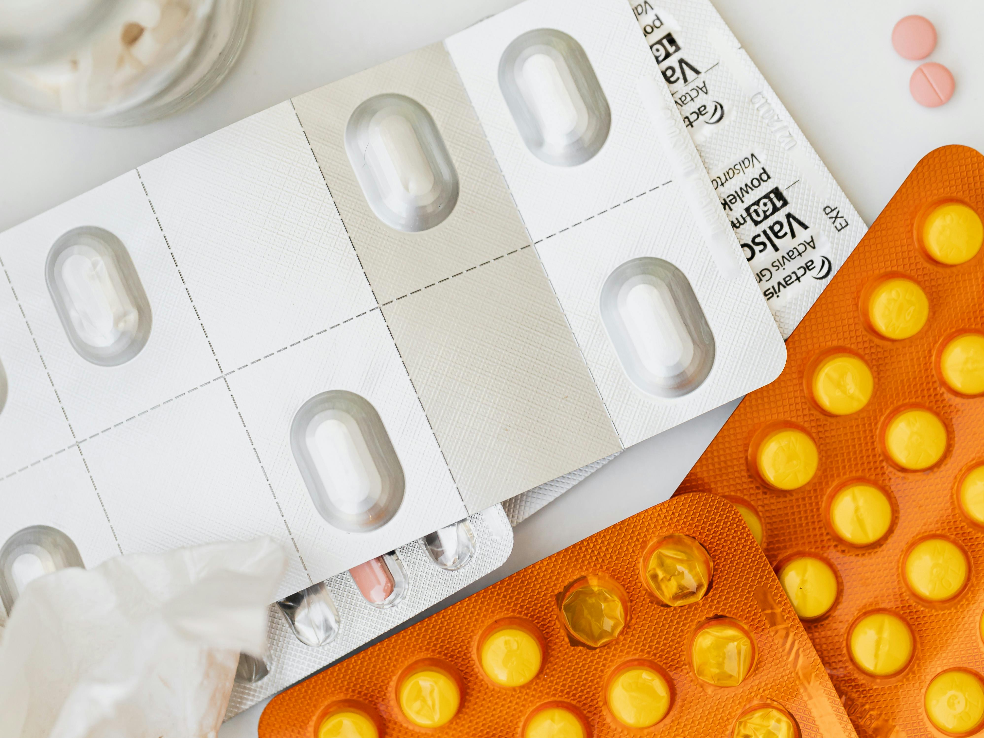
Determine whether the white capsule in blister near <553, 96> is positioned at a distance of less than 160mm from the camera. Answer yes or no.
no
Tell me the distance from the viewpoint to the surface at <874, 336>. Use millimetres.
Approximately 253mm.
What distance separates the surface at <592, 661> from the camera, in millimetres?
Depth: 247mm.
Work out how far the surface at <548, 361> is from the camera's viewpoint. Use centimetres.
It's roughly 25.0cm from the lens.
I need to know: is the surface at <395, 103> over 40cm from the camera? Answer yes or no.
no
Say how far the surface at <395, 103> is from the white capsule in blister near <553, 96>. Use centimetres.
It's about 2.3cm.
